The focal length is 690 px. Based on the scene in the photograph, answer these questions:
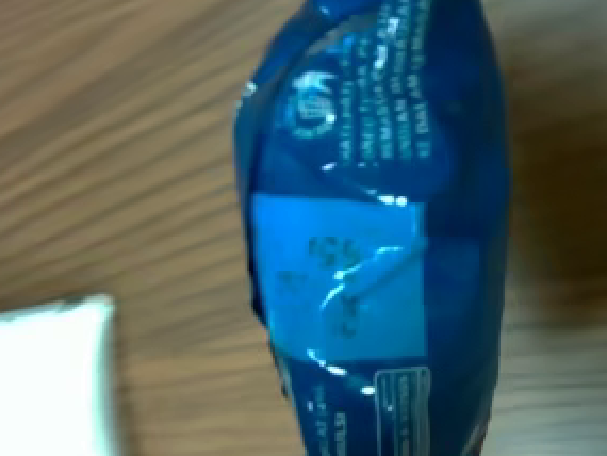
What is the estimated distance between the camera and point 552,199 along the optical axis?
0.684 feet

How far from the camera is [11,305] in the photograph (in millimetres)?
303

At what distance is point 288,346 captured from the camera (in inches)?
2.78

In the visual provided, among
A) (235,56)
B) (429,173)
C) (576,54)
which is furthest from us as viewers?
(235,56)

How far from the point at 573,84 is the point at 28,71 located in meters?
0.192

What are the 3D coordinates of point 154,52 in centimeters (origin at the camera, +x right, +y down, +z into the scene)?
(-5.0, -6.0, 24.6)

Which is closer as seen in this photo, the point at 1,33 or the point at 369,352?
the point at 369,352

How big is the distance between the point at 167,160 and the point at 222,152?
23 millimetres

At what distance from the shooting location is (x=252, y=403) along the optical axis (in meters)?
0.271

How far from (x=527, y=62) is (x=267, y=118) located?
15.3 centimetres

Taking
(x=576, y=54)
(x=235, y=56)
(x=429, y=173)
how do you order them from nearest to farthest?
(x=429, y=173) → (x=576, y=54) → (x=235, y=56)

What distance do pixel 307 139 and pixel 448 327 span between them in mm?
23

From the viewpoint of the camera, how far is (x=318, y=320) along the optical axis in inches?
2.67

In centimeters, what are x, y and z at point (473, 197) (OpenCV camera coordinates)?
(1.7, -0.3, 6.7)

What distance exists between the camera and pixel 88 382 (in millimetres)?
279

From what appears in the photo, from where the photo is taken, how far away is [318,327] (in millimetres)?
68

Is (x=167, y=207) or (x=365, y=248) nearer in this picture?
(x=365, y=248)

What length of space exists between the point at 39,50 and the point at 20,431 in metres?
0.143

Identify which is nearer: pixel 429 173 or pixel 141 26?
pixel 429 173

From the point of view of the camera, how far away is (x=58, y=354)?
275mm

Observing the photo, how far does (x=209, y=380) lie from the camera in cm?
27.6

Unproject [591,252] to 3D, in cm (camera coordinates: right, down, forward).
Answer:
(9.0, 0.8, 20.8)

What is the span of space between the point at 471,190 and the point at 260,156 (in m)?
0.021
